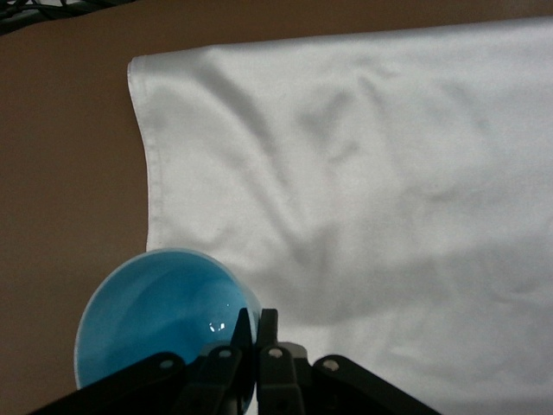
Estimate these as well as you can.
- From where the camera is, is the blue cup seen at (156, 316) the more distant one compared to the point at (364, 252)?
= No
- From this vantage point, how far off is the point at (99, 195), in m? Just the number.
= 0.304
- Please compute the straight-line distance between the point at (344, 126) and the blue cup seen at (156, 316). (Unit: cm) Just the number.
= 20.5
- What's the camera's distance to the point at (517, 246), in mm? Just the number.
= 268
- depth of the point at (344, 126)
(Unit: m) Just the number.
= 0.284
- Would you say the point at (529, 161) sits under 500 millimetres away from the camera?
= Yes
